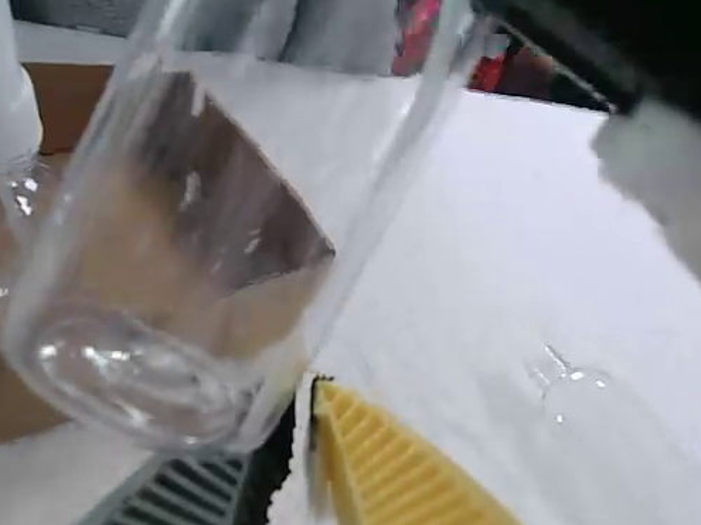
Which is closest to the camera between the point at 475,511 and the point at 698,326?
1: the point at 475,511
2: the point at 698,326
1: the point at 475,511
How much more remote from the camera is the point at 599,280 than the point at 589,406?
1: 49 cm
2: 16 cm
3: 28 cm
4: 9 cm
4: 9 cm
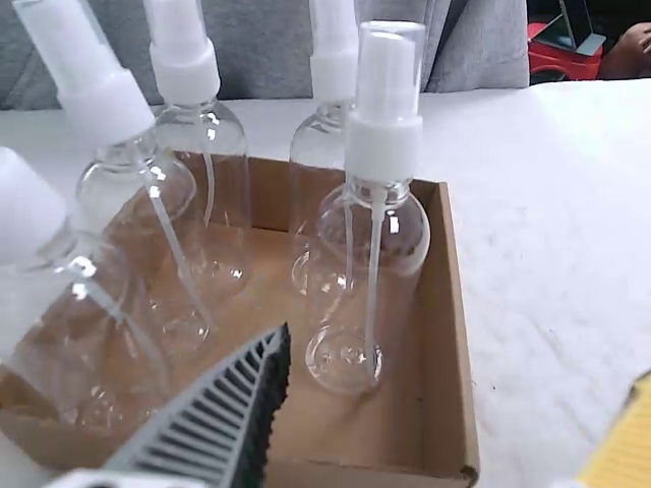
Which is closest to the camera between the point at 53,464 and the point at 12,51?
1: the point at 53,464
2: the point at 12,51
1: the point at 53,464
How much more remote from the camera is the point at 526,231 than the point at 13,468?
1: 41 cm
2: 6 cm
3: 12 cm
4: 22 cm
3: 12 cm
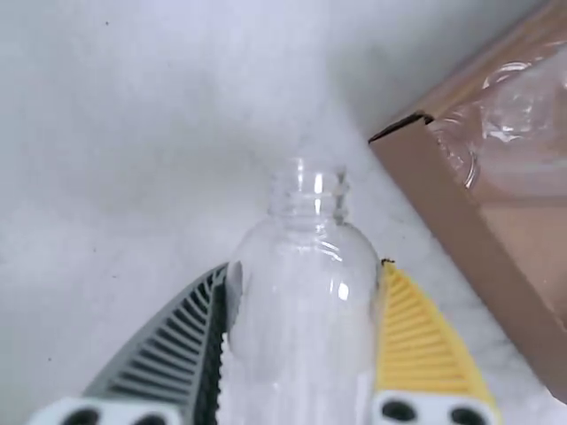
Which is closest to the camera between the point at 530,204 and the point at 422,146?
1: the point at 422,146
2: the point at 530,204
1: the point at 422,146
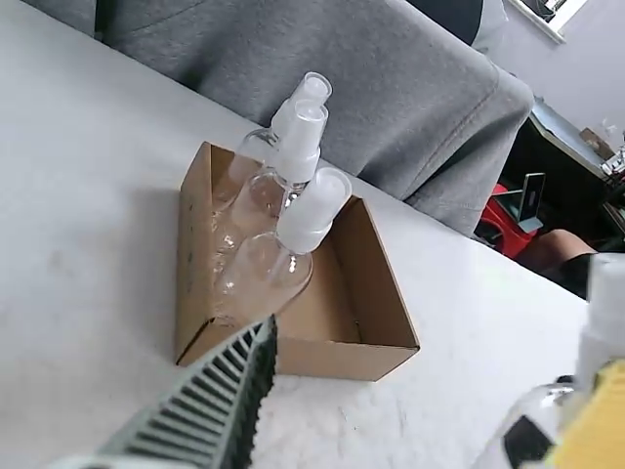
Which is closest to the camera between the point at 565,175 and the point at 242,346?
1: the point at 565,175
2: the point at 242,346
2: the point at 242,346
